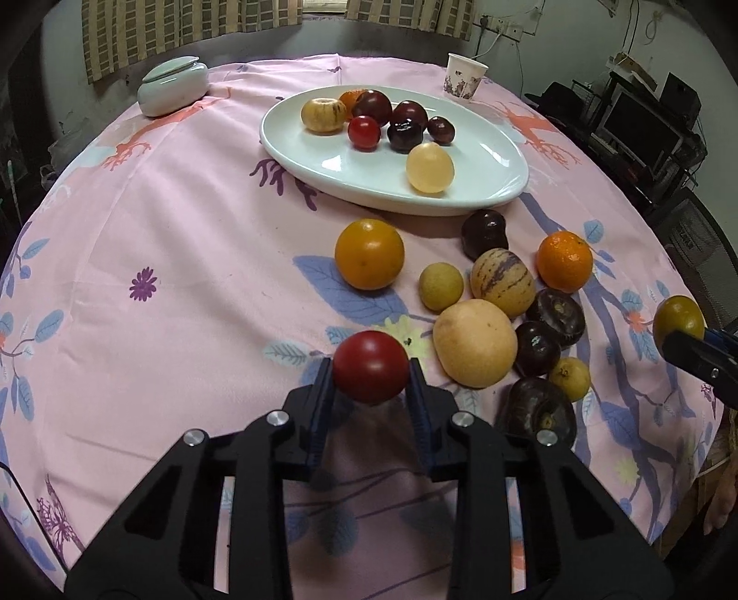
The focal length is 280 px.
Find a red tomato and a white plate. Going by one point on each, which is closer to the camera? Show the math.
Red tomato: at (370, 361), depth ≈ 10.4 cm
White plate: at (490, 165), depth ≈ 25.0 cm
Depths: 10.4 < 25.0
Closer to the camera: red tomato
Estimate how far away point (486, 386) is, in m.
0.125
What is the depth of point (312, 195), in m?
0.197
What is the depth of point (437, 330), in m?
0.137
